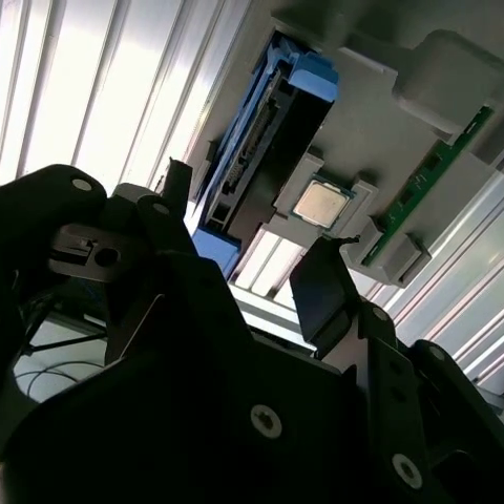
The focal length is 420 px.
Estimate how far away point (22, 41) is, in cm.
28.2
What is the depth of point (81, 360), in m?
1.396
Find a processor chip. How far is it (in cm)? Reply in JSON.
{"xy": [322, 202], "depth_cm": 30.6}
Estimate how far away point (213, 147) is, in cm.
30.1
